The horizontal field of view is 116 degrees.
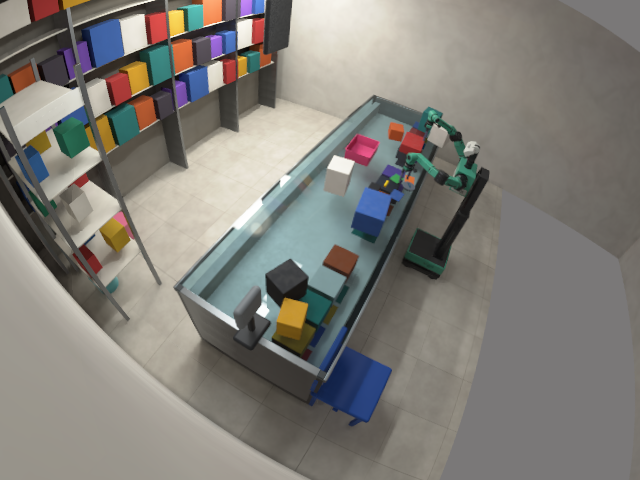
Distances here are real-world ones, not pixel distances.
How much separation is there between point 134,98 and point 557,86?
531.7 cm

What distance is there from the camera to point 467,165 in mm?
2366

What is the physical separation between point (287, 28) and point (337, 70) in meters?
2.021

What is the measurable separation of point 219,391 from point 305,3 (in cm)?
521.2

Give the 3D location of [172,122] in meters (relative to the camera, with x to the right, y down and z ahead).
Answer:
(-1.801, -1.435, 3.410)

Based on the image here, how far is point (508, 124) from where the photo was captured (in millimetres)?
3828

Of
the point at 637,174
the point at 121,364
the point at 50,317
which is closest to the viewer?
the point at 50,317

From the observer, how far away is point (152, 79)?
269.7 centimetres

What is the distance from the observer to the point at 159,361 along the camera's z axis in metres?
2.325

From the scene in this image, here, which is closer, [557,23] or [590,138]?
[557,23]

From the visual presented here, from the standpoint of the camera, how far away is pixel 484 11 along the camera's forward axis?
295.5 centimetres

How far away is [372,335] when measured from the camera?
274.7 cm

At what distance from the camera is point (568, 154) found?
355.4cm

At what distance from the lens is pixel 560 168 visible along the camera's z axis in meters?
3.758

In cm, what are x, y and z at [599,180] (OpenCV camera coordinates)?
(426.6, -90.8, 346.0)

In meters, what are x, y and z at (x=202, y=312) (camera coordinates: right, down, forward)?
(-0.747, 0.461, 1.890)

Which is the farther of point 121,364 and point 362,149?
point 362,149

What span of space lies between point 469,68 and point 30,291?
477.6cm

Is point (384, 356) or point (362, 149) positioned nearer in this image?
point (384, 356)

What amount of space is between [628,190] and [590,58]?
7.034ft

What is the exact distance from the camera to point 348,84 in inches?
184.49

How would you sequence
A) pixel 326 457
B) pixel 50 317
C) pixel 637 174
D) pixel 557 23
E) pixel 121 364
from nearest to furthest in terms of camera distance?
1. pixel 50 317
2. pixel 121 364
3. pixel 326 457
4. pixel 557 23
5. pixel 637 174

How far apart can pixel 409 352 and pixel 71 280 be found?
3499 mm
